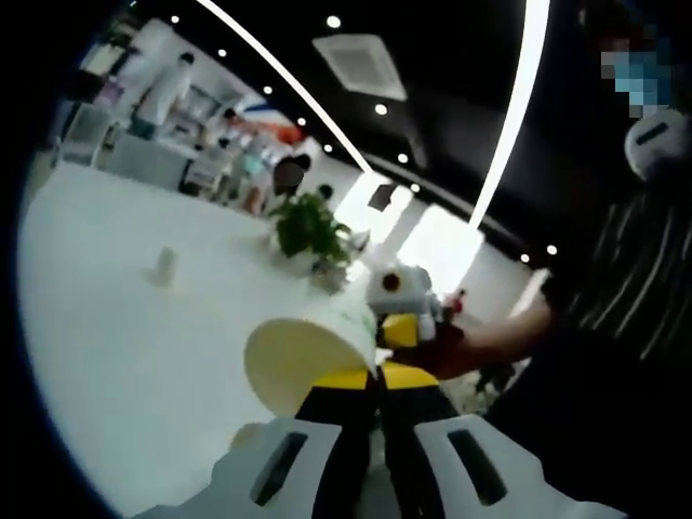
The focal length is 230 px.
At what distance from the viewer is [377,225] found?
18.945 feet

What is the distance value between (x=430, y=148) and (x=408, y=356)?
4.034 meters

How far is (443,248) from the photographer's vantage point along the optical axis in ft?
17.741

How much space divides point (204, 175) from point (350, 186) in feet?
13.975

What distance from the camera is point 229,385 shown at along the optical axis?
273 millimetres

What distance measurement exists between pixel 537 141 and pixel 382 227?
4.277 meters

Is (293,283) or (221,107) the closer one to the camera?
(293,283)

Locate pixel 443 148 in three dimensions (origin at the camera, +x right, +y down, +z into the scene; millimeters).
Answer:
(1216, -1926, 3283)

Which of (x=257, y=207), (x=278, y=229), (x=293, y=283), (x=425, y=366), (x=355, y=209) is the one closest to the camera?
(x=425, y=366)

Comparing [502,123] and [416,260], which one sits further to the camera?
[416,260]

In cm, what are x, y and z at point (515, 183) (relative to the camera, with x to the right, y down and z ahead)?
(227.1, -129.6, 290.2)

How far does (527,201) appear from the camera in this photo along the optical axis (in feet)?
10.110

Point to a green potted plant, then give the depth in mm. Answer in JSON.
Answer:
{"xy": [310, 229], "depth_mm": 813}

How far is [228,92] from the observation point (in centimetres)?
304.9

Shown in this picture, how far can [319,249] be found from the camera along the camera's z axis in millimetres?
887

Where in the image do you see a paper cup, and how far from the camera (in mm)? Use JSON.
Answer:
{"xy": [308, 351], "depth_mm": 102}

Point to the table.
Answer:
[119, 357]

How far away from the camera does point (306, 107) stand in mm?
4358

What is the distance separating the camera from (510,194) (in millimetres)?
3252

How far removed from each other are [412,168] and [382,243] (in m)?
2.003
